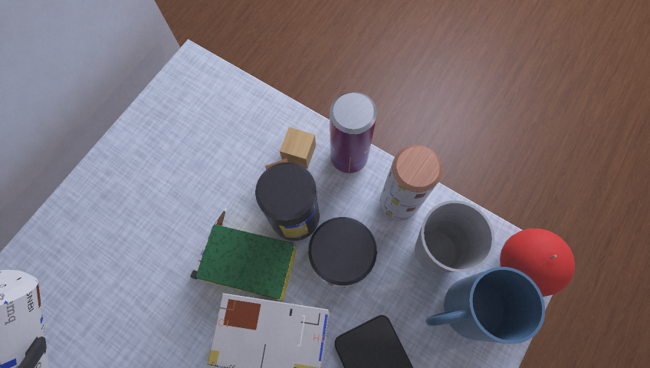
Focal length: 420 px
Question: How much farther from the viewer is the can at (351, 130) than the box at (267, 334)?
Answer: around 9.3 centimeters

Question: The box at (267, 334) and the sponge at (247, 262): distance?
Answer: around 15.3 centimeters

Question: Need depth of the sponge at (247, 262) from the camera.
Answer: around 50.7 centimeters

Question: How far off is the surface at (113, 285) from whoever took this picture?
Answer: around 54.1 centimeters

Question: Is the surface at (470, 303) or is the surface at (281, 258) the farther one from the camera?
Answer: the surface at (281, 258)

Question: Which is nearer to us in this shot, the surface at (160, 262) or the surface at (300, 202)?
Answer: the surface at (300, 202)

